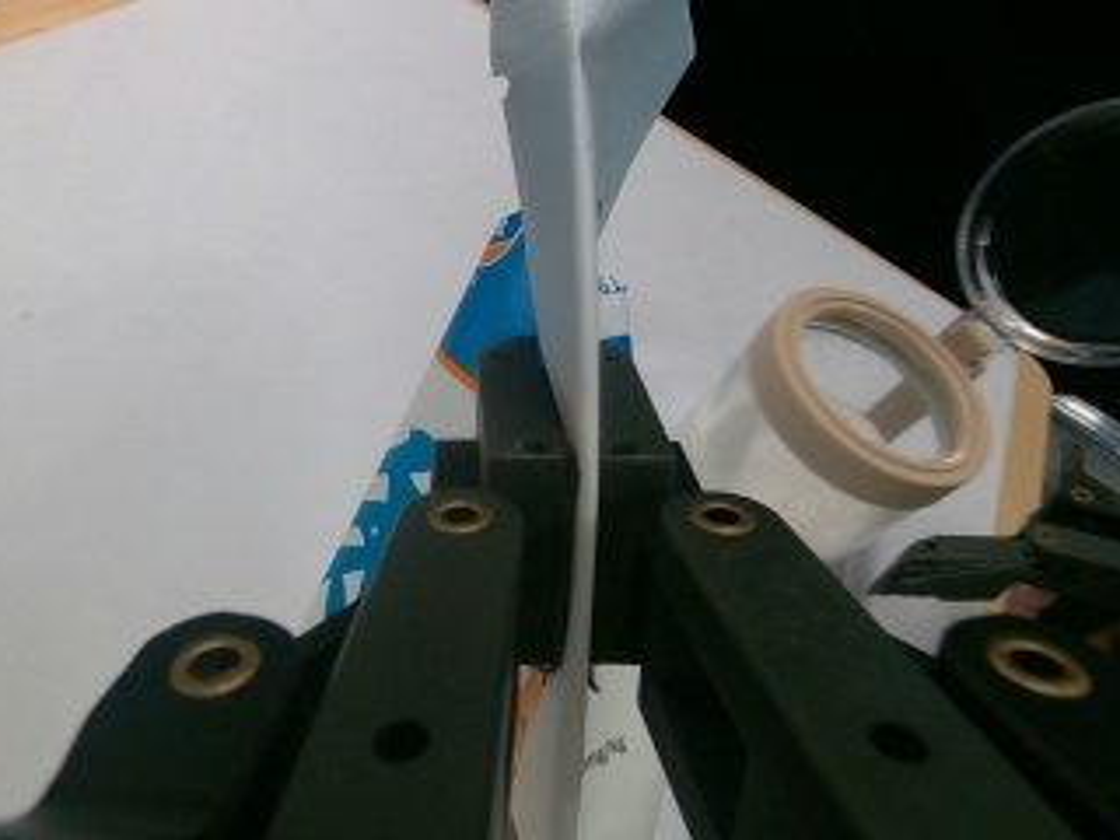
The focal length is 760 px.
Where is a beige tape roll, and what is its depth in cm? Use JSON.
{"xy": [876, 474], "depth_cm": 22.5}
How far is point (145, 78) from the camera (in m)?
0.359
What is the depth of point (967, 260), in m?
0.260
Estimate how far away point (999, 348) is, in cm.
25.9
